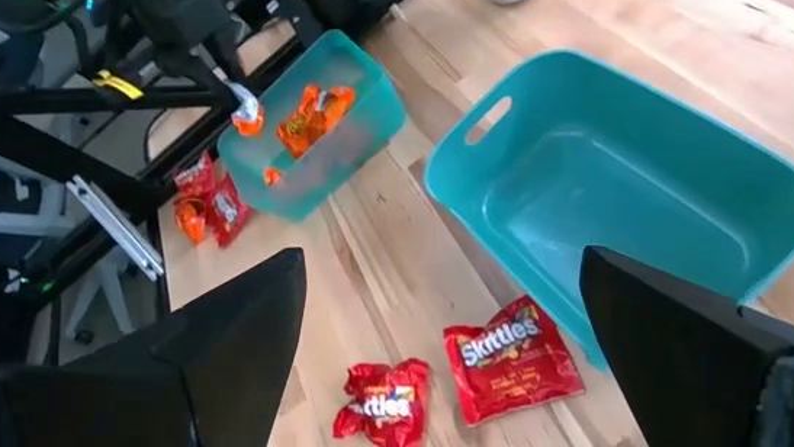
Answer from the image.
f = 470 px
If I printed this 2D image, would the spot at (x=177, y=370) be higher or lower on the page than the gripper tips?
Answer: lower
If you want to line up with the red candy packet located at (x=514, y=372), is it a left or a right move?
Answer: right
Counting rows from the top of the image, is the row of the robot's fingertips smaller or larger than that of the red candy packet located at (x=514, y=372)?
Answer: smaller
